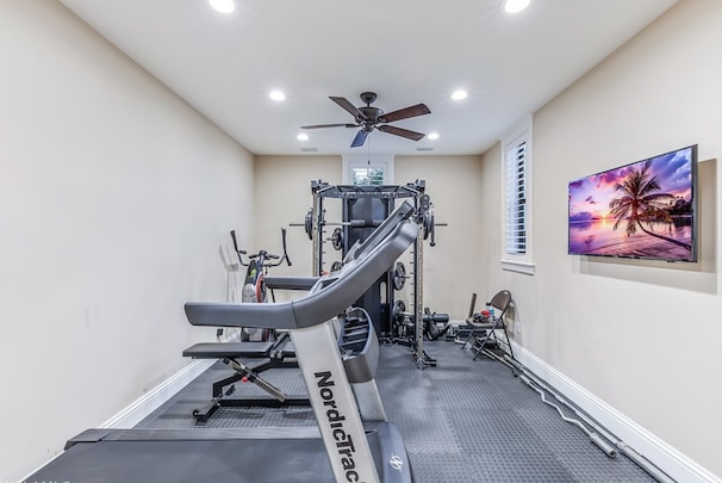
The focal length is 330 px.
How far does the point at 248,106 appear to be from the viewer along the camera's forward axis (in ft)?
10.0

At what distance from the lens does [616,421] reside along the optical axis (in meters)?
2.06

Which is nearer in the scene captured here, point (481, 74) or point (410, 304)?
point (481, 74)

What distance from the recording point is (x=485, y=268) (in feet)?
15.0

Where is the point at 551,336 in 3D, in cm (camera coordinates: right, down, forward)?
(170, 85, 286)

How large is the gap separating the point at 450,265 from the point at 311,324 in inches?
157

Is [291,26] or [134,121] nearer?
[291,26]

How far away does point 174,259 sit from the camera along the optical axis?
2784 millimetres

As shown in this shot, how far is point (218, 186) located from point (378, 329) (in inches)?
97.6

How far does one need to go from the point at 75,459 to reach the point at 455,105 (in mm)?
3514

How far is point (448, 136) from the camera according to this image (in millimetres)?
3879

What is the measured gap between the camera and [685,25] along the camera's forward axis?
1.67m

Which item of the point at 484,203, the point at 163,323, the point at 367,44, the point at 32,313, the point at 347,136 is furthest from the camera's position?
the point at 484,203

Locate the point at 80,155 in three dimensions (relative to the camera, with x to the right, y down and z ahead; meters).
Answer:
(-1.60, -0.49, 1.90)

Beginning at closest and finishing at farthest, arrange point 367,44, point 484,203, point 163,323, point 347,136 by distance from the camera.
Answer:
point 367,44 < point 163,323 < point 347,136 < point 484,203

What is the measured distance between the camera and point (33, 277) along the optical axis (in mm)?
1641

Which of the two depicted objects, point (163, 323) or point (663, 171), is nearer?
point (663, 171)

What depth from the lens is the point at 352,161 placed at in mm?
4830

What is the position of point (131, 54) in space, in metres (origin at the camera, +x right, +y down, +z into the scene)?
(-1.53, -1.25, 2.23)

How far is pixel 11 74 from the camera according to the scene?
1.55 meters

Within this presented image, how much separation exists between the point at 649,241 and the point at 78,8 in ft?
11.1

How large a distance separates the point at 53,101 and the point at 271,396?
7.72ft

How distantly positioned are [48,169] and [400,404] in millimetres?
2650
